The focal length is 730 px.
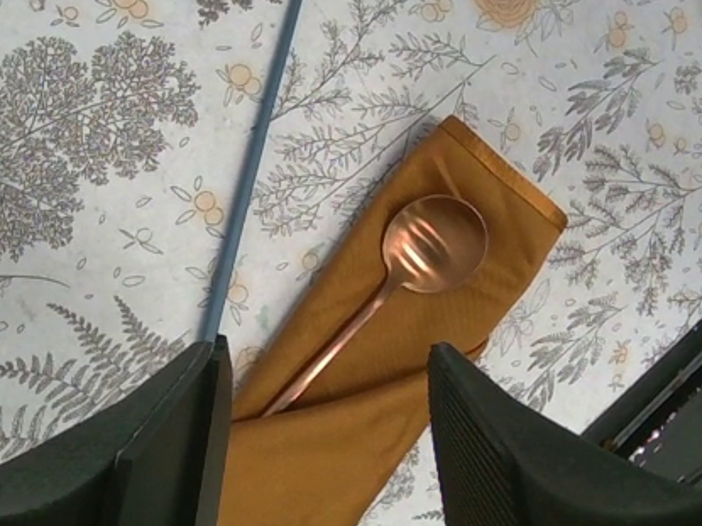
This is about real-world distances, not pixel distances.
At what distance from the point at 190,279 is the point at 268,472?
9.5 centimetres

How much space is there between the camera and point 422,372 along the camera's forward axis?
14.02 inches

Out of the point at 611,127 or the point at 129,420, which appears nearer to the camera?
the point at 129,420

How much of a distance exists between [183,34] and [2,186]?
0.340ft

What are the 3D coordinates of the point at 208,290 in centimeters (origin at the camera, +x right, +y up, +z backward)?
(-6.6, -1.3, -33.8)

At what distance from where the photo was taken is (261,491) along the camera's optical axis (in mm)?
332

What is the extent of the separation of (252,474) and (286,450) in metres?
0.02

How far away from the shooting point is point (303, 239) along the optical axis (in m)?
0.35

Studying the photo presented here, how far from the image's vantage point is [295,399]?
34.0 cm

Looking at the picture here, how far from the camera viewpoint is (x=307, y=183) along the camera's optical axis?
1.156 ft

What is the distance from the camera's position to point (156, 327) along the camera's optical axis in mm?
330

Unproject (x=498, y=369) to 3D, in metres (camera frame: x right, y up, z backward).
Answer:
(0.080, -0.058, -0.399)

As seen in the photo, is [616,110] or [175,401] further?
[616,110]

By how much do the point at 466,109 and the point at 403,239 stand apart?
3.35 inches

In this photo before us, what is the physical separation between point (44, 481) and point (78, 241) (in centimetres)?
25.8

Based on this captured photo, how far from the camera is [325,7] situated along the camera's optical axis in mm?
350

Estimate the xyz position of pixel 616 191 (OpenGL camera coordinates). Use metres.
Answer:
(0.153, 0.041, -0.422)

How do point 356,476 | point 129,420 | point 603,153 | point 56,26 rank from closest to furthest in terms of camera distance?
point 129,420, point 56,26, point 356,476, point 603,153

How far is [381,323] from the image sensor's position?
0.36 metres

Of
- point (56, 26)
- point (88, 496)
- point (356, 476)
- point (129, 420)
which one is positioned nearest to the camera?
point (88, 496)

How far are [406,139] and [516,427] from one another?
0.944ft

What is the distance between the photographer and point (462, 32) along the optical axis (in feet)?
1.24

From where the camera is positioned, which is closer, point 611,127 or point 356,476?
point 356,476
